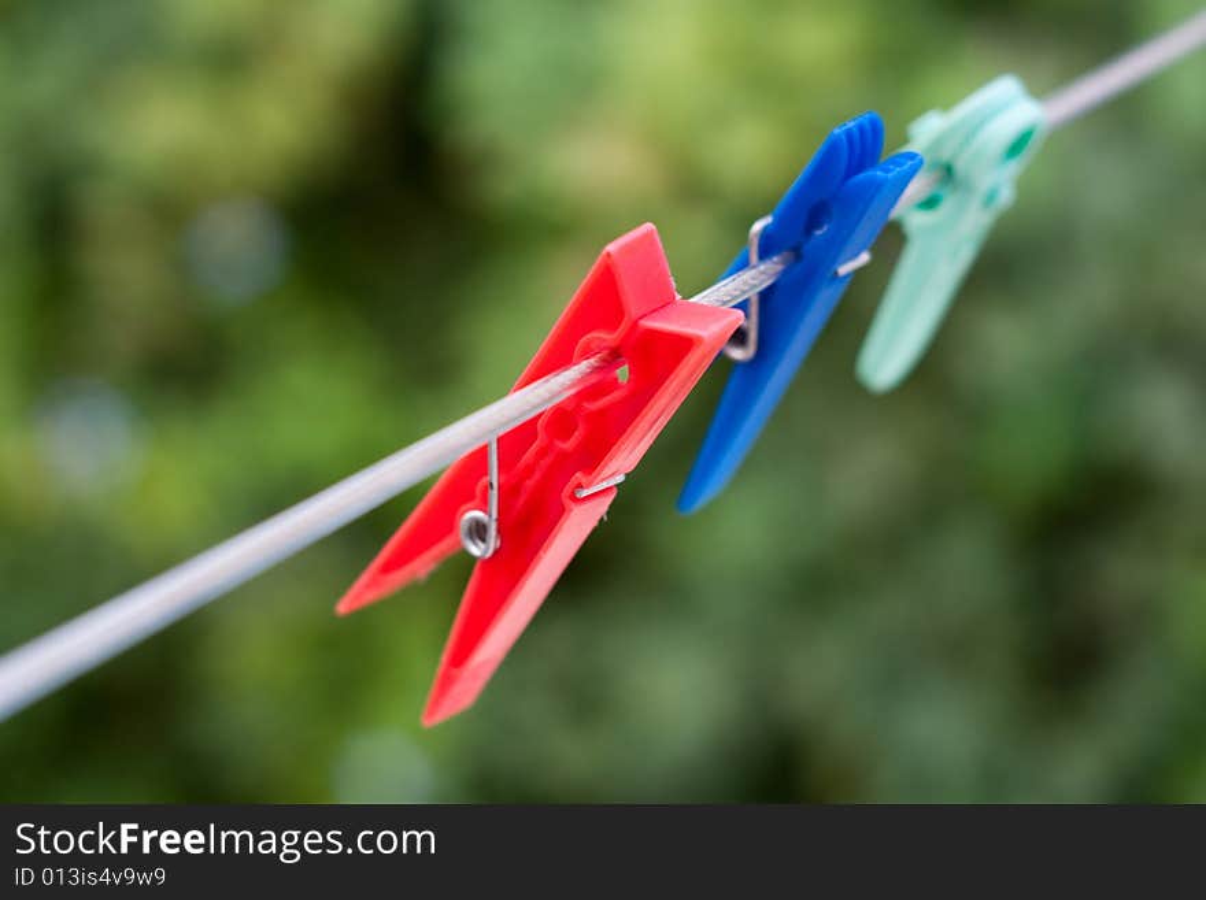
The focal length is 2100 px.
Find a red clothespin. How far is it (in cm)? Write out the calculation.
Location: (555, 459)
Edge pixels: (424, 722), (670, 278)
Span in the image = sqrt((670 - 424)^2 + (722 - 278)^2) = 508 px
Actual span: about 7.6 cm
Distance from the camera = focal length * actual span / span in the image = 2100 * 7.6 / 508 = 31.4 cm
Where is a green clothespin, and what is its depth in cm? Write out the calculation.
Location: (949, 218)
Edge pixels: (875, 391), (1012, 76)
Span in the image = sqrt((1012 - 875)^2 + (391 - 76)^2) = 344 px
Actual span: about 6.1 cm
Distance from the camera = focal length * actual span / span in the image = 2100 * 6.1 / 344 = 37.2 cm
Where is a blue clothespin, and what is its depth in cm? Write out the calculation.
Location: (802, 288)
Edge pixels: (690, 510), (879, 118)
Span in the image = sqrt((879 - 690)^2 + (510 - 118)^2) = 435 px
Actual span: about 7.0 cm
Distance from the camera = focal length * actual span / span in the image = 2100 * 7.0 / 435 = 33.8 cm
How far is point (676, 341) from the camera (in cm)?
30.2
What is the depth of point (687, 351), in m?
0.301
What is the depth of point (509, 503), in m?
0.322
